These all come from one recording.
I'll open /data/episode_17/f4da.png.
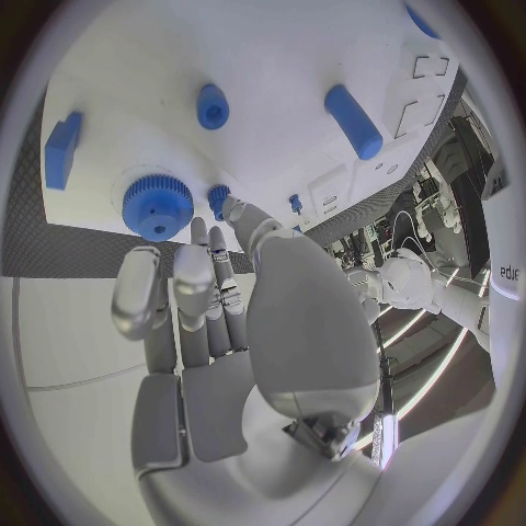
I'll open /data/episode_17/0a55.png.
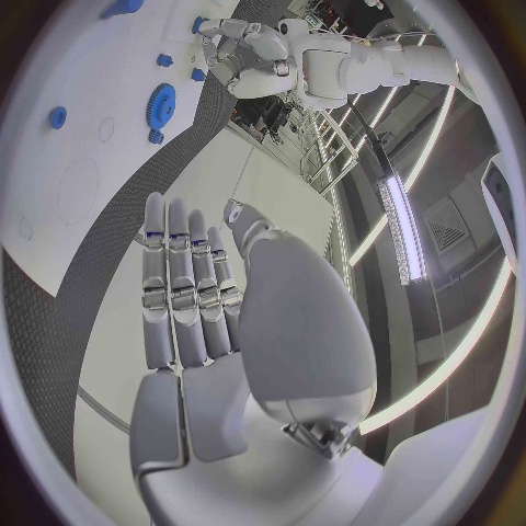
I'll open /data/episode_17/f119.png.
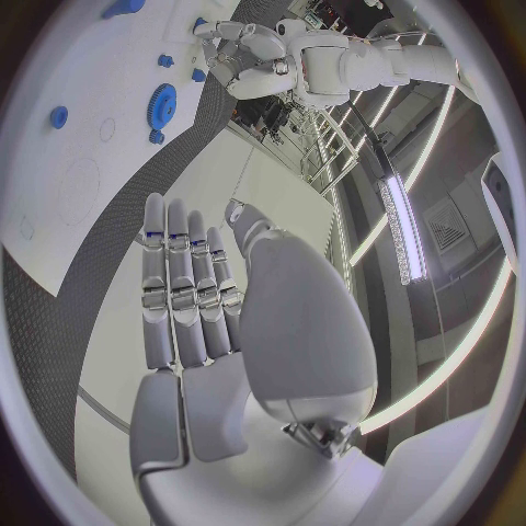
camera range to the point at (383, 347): 1576 millimetres
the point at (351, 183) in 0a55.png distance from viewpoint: 2622 millimetres
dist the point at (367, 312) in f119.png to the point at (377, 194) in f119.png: 1743 millimetres
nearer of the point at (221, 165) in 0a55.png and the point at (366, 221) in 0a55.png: the point at (221, 165) in 0a55.png
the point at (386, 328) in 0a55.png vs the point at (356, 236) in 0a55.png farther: the point at (356, 236) in 0a55.png
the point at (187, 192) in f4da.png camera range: 108 millimetres
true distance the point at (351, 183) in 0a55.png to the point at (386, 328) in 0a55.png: 2355 millimetres
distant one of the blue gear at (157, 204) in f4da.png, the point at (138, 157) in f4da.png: the blue gear at (157, 204) in f4da.png
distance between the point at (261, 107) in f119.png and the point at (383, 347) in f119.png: 3100 millimetres
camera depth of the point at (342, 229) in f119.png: 2172 millimetres
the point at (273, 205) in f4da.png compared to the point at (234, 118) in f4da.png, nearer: the point at (234, 118) in f4da.png
